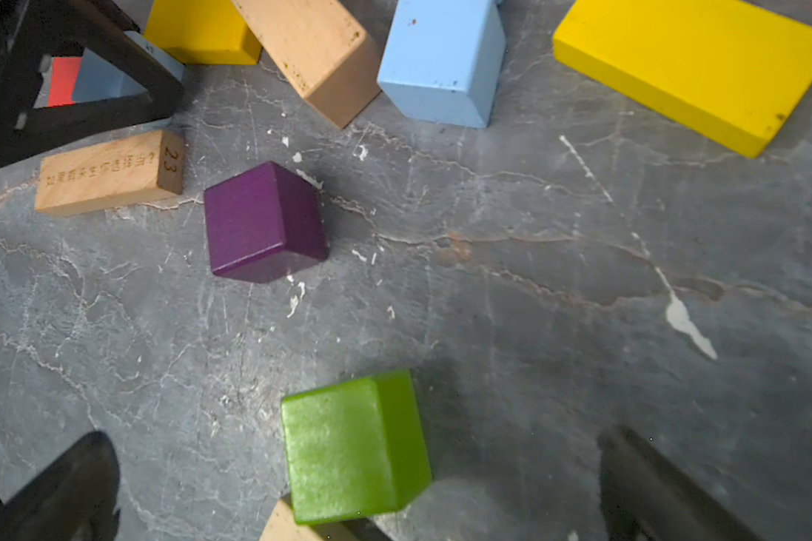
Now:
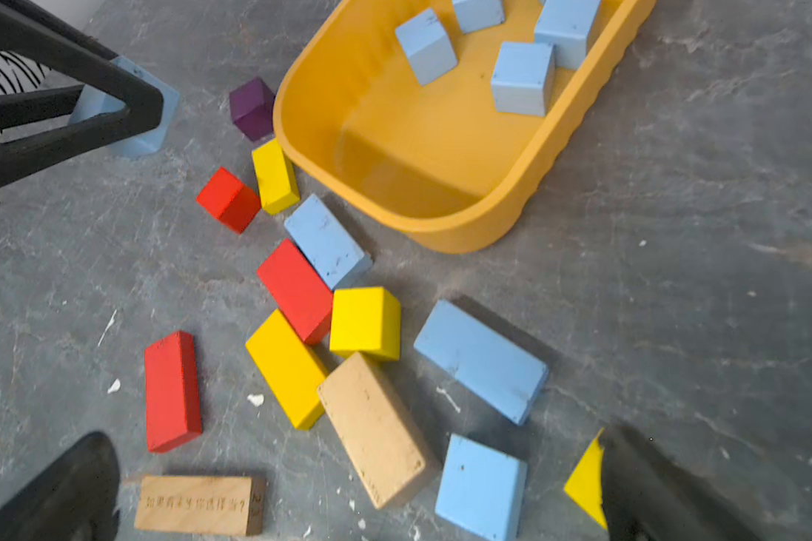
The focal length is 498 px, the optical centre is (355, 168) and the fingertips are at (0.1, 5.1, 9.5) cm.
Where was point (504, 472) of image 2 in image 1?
[469, 13]
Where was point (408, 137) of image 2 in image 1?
out of view
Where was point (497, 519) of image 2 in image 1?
[458, 65]
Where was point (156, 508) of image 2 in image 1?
[57, 184]
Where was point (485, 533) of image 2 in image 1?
[443, 89]
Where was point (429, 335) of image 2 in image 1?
out of view
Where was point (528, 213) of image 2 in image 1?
out of view
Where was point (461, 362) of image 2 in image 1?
out of view
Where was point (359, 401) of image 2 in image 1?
out of view
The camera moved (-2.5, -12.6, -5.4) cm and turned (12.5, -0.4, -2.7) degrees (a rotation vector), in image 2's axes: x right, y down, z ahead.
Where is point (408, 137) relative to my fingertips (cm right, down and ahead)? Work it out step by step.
In image 1: out of view, so can't triangulate
Depth ≈ 33.6 cm
Right of the camera = (x − centre x) × depth / focal length = (408 − 355) × 33.6 / 498 = 3.6 cm
Down from the camera = (y − centre y) × depth / focal length = (137 − 168) × 33.6 / 498 = -2.1 cm
Offset = (right, down, depth) − fingertips = (3.6, -2.1, 33.6) − (0.1, 5.1, 9.5) = (3.5, -7.2, 24.1) cm
Is that point where the fingertips would close? no
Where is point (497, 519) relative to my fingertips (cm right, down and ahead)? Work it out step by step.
In image 1: (458, 65)
Lens distortion: small, but non-square pixels can throw off triangulation
Depth ≈ 19.9 cm
Right of the camera ≈ 5.7 cm
Down from the camera ≈ 13.1 cm
Offset = (right, down, depth) − fingertips = (5.7, 13.1, 19.9) − (0.1, 5.1, 9.5) = (5.6, 8.0, 10.4) cm
Is that point where the fingertips would close? no
